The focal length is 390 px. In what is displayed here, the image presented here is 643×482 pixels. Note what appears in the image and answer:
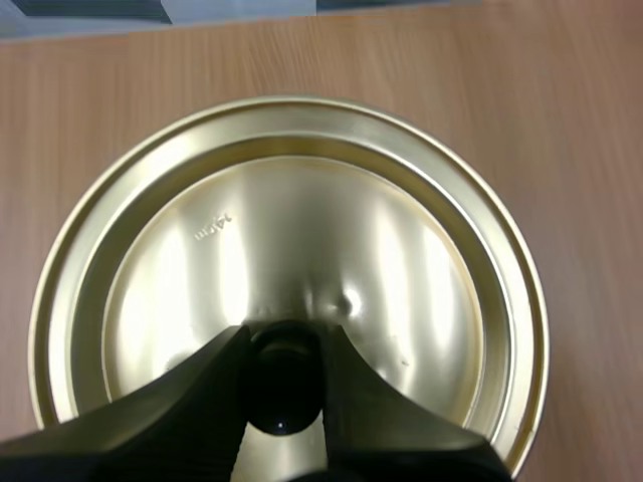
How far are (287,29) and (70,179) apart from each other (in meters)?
0.219

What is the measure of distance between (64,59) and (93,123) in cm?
6.6

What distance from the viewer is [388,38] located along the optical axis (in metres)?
0.336

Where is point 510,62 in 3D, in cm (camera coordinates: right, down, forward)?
(15.7, -15.3, 33.3)

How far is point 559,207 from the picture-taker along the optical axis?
30.8 centimetres

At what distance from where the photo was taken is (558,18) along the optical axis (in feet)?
1.123

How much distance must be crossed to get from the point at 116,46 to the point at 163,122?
84 mm

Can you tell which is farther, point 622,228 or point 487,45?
point 487,45

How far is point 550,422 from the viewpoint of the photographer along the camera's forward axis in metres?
0.276

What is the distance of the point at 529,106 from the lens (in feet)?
1.067

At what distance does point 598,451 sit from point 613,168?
0.216 m

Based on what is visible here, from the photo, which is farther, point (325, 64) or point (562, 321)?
point (325, 64)

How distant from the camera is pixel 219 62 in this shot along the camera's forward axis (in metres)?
0.330

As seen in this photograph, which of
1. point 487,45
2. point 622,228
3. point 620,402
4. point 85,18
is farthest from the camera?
point 85,18

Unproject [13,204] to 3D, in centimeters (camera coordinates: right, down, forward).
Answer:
(-24.9, -2.8, 30.6)

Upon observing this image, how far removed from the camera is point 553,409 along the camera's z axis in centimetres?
27.7

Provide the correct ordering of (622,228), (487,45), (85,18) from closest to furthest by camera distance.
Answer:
(622,228), (487,45), (85,18)

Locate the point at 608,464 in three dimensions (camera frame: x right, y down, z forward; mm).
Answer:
(195, 157, 270)

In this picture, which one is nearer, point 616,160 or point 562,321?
point 562,321

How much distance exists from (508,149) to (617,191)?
92mm

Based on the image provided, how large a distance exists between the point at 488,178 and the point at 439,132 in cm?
5.5

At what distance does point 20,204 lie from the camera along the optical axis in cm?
30.6

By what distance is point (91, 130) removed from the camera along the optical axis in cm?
31.8
